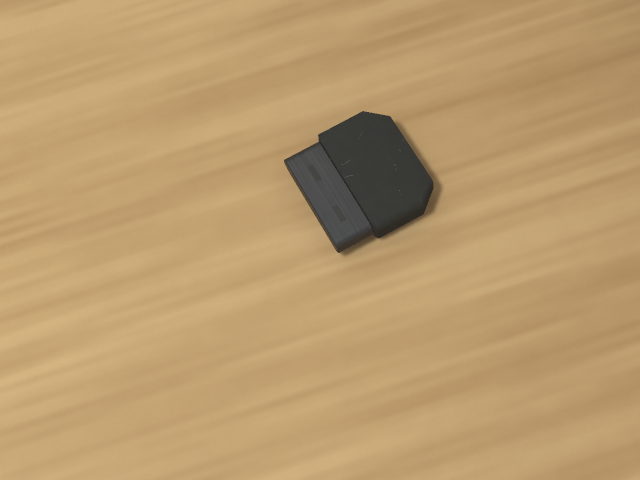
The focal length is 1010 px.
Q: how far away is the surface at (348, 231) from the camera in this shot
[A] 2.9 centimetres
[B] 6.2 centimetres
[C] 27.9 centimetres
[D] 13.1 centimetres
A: C
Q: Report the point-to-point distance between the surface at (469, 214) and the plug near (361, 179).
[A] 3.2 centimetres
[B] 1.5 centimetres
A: A
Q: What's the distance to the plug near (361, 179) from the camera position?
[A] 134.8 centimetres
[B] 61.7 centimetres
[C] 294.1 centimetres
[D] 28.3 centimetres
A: D
